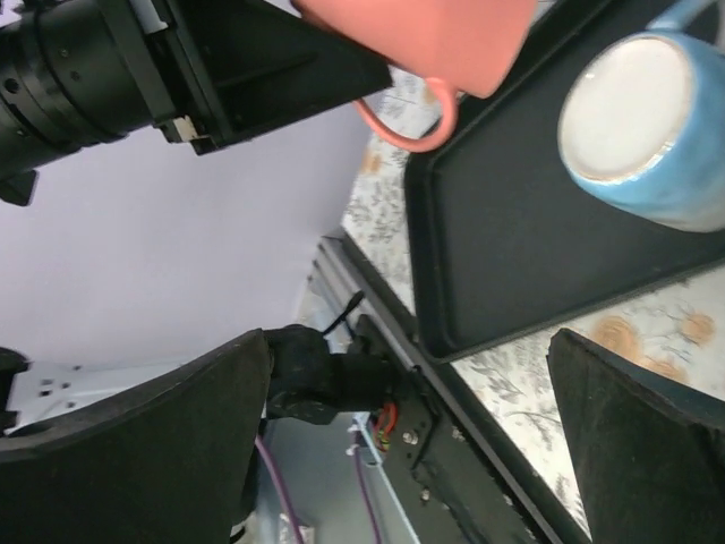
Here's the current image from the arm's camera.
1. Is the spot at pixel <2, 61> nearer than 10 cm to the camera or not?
nope
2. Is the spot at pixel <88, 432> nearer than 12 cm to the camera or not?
yep
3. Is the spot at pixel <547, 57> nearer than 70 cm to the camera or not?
yep
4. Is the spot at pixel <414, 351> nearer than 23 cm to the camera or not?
nope
